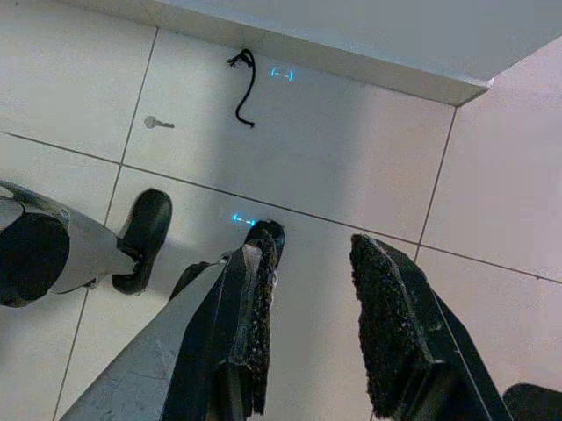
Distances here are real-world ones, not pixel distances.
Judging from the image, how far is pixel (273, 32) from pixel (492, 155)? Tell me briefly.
Roughly 44.9 centimeters.
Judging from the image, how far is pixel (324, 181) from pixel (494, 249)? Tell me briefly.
Roughly 33.0 centimeters.
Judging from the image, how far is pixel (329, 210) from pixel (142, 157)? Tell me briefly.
Roughly 36.2 centimeters.
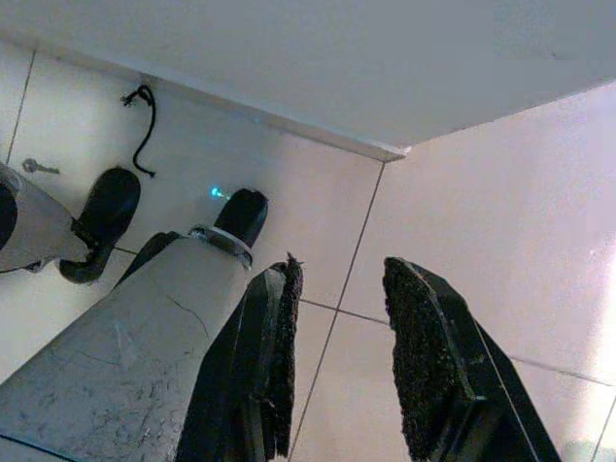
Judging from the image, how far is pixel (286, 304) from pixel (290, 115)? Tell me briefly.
Roughly 47.4 centimeters.
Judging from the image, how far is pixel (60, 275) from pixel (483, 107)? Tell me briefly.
Roughly 64.9 centimeters.
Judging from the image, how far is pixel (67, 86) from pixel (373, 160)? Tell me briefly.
Roughly 49.0 centimeters.
